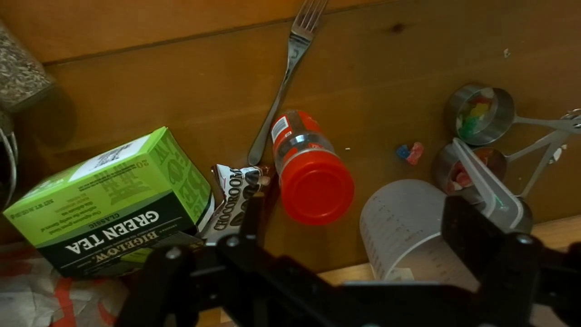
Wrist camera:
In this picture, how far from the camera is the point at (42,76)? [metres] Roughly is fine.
roughly 0.29 metres
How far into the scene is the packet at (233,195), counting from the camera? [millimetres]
roughly 345 millimetres
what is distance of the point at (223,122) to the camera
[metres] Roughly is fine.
roughly 0.35 metres
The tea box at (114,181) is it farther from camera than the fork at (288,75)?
nope
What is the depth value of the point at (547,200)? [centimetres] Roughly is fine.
roughly 44 centimetres
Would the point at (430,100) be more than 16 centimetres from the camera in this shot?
yep
